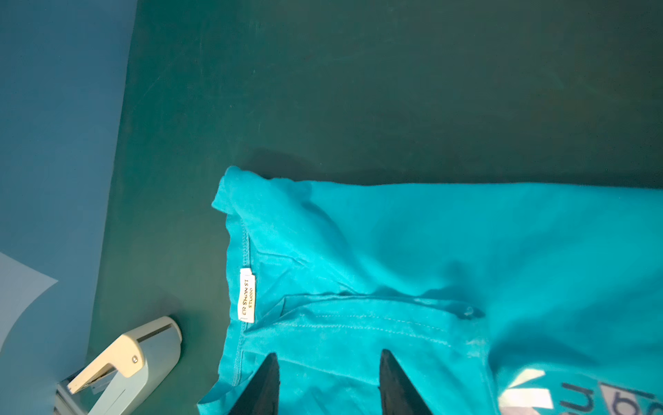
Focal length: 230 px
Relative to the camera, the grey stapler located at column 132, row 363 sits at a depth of 20.7 centimeters.
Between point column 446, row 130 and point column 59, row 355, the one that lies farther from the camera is point column 59, row 355.
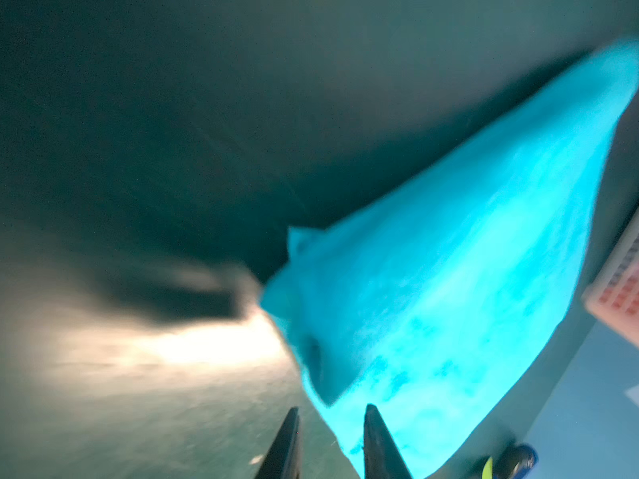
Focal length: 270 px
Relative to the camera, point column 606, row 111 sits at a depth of 13.1 centimeters.
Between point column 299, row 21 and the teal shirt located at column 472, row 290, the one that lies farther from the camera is the teal shirt located at column 472, row 290.
